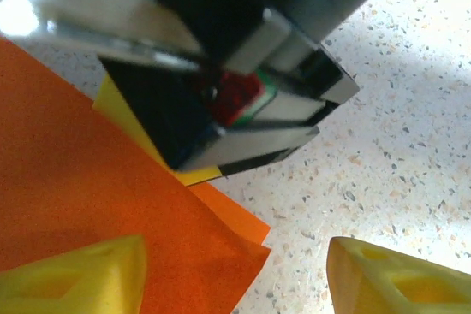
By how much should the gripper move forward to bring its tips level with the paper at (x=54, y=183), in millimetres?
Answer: 27 mm
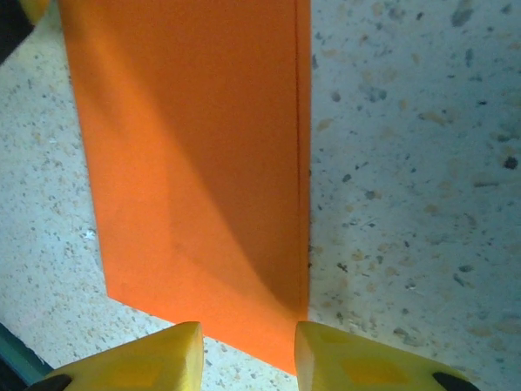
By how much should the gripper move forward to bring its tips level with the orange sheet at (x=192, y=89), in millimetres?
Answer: 36 mm
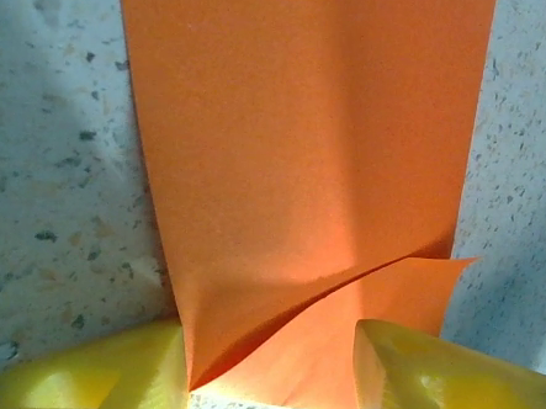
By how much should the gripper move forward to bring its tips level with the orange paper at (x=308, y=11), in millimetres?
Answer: 20 mm
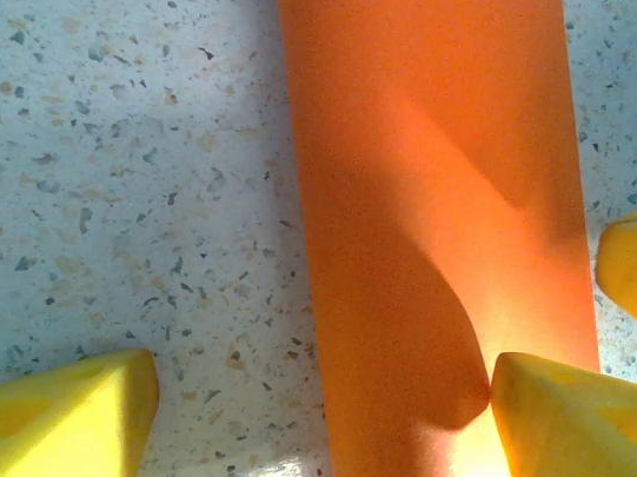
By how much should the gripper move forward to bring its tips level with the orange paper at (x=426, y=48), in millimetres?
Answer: 35 mm
